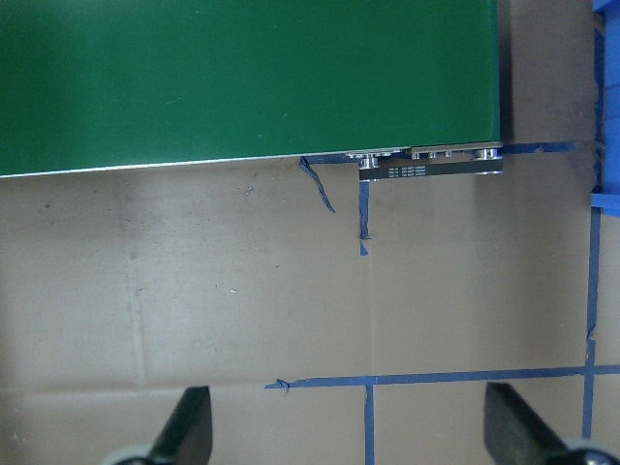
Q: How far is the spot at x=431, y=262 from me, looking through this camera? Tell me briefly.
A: Approximately 18.5 inches.
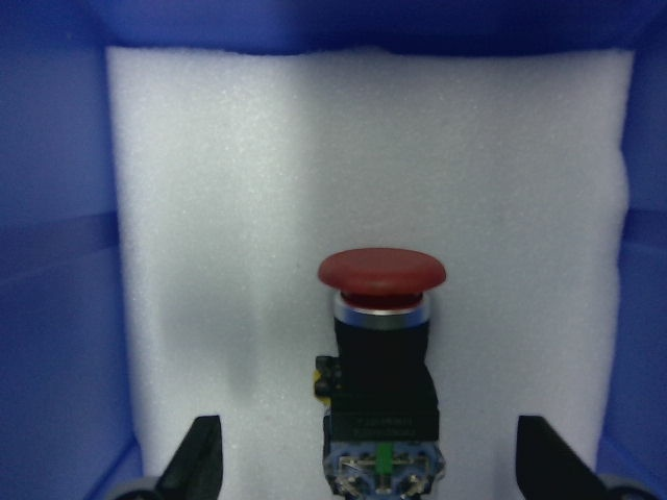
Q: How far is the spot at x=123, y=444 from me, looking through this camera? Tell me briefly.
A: Approximately 6.6 inches.
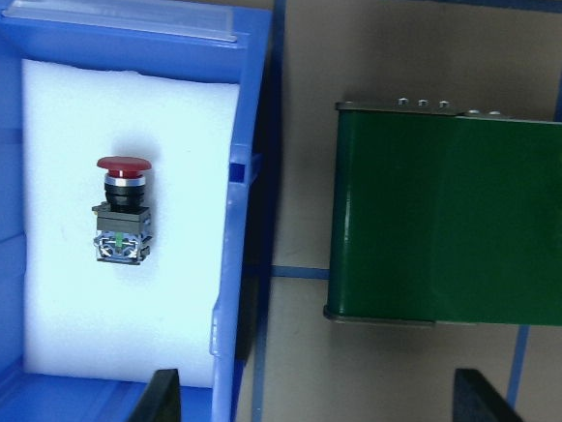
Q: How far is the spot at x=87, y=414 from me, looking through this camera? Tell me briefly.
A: Approximately 13.6 inches.
